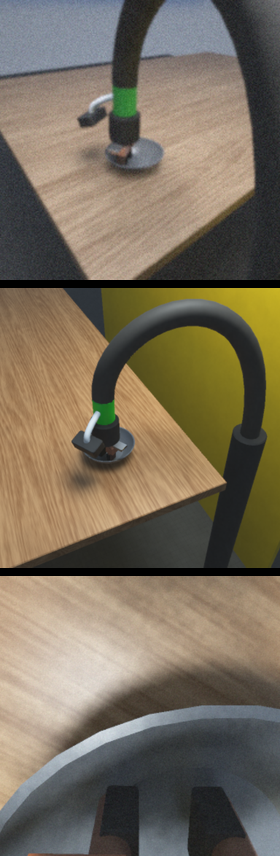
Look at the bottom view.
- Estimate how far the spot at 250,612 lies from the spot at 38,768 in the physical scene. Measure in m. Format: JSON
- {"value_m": 0.089}
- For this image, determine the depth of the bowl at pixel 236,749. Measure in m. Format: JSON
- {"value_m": 0.095}
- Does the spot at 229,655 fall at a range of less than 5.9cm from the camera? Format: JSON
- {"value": false}
